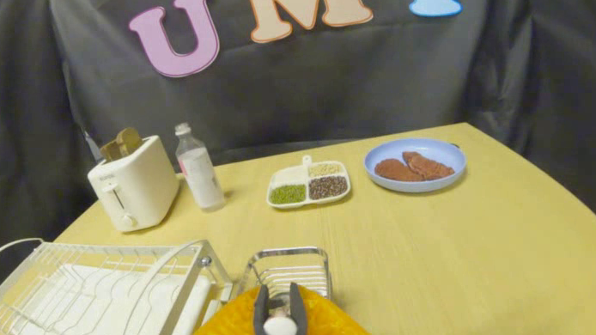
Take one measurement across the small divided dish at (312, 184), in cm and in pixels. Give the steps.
Real span ≈ 16.6 cm
Opposite edges: (267, 187), (348, 174)
Apparent span = √((348 - 267)² + (187 - 174)²) = 82 px
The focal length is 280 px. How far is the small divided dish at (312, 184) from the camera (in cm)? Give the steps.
Distance from the camera = focal length · real span / apparent span = 280 · 16.6 / 82 = 56.7 cm
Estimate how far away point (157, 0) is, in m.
0.681
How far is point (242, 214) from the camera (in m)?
0.533
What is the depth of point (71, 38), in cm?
75.9
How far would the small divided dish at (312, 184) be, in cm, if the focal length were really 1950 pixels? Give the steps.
Distance from the camera = focal length · real span / apparent span = 1950 · 16.6 / 82 = 394.8 cm
